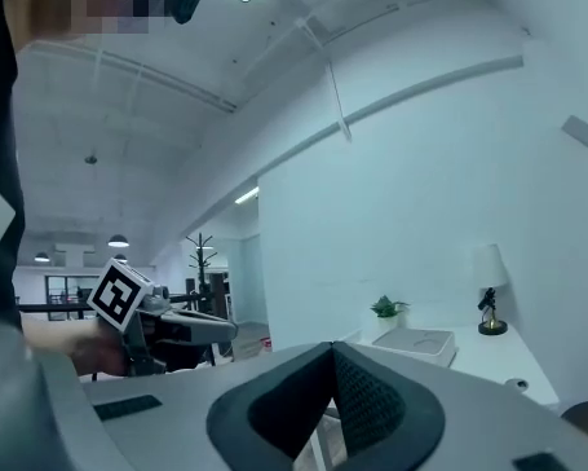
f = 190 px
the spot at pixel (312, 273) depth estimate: 54 inches.
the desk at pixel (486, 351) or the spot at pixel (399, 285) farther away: The spot at pixel (399, 285).
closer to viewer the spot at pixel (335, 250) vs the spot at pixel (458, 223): The spot at pixel (458, 223).
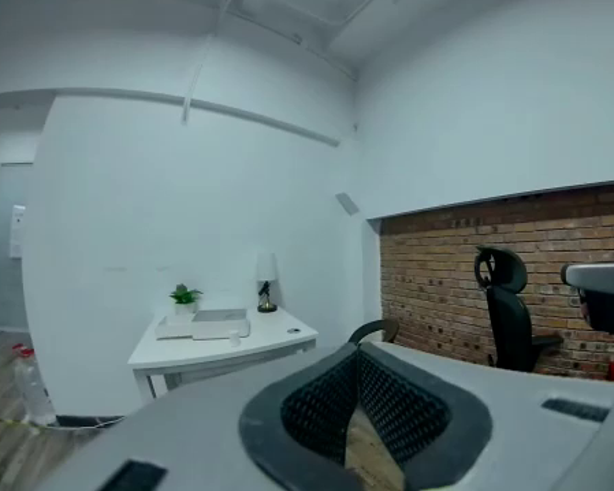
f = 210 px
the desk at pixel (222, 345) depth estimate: 33 inches.
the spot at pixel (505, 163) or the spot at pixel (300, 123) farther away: The spot at pixel (300, 123).
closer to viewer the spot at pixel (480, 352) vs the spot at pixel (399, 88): The spot at pixel (480, 352).
